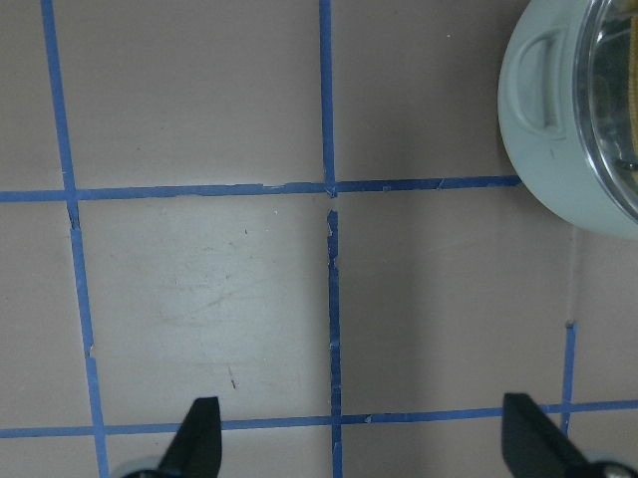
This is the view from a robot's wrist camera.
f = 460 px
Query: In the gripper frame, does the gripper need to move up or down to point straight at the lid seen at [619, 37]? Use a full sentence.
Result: For pointing at the lid seen at [619, 37], the required vertical shift in the tool frame is up.
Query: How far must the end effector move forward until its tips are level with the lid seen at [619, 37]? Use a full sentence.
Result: The along-axis distance from the fingertips to the lid seen at [619, 37] works out to 25.0cm.
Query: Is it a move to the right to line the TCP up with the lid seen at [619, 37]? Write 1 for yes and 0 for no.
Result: 1
